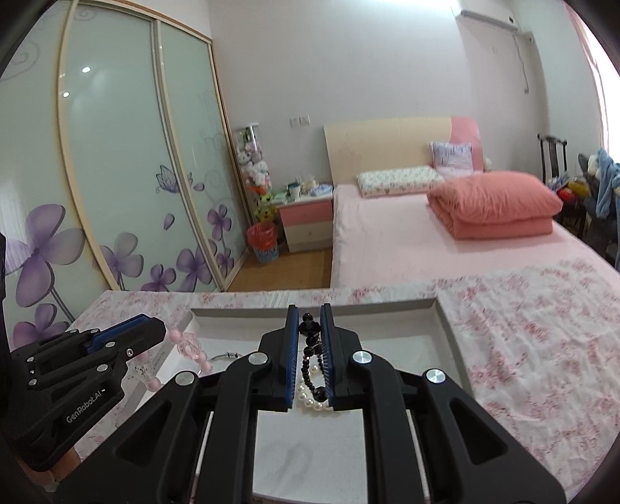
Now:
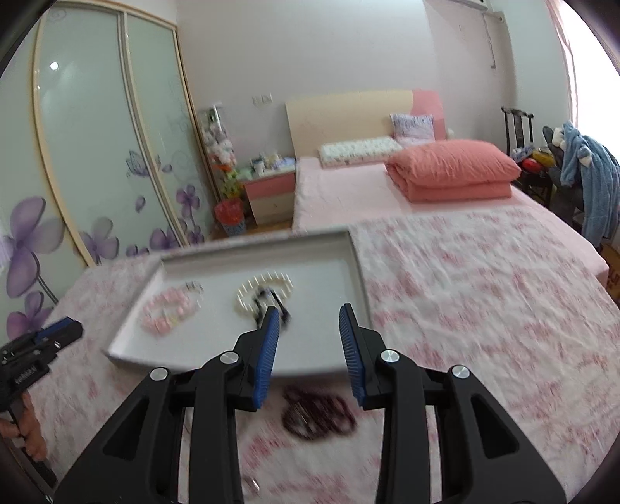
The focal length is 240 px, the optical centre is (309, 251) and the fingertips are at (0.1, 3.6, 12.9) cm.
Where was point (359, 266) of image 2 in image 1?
[457, 352]
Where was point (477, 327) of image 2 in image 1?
[560, 410]
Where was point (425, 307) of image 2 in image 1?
[518, 395]
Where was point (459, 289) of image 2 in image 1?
[546, 368]
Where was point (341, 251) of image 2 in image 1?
[425, 324]
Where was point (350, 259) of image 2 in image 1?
[438, 337]
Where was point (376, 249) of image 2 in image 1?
[461, 320]
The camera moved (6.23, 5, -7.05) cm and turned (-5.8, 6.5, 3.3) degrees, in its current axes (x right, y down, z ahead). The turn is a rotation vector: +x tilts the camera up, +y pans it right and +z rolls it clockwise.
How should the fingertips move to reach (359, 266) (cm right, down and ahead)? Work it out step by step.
Same point in image 1: (457, 352)
Lens distortion: too large to triangulate
Estimated depth ≈ 26.3 cm
Right of the camera = (x - centre x) * depth / focal length = (359 - 309) * 26.3 / 240 = 5.5 cm
Down from the camera = (y - centre y) * depth / focal length = (266 - 251) * 26.3 / 240 = 1.6 cm
From the fingertips = (right, down, depth) - fingertips = (5.5, 1.6, 26.3) - (0.1, 3.6, 12.9) = (5.4, -2.0, 13.4) cm
Between the fingers? no
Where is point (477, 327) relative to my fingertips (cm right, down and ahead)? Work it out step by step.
Same point in image 1: (560, 410)
Lens distortion: too large to triangulate
Estimated depth ≈ 19.3 cm
Right of the camera ≈ 17.2 cm
Down from the camera ≈ 7.7 cm
From the fingertips = (right, down, depth) - fingertips = (17.2, 7.7, 19.3) - (0.1, 3.6, 12.9) = (17.1, 4.1, 6.4) cm
Between the fingers? no
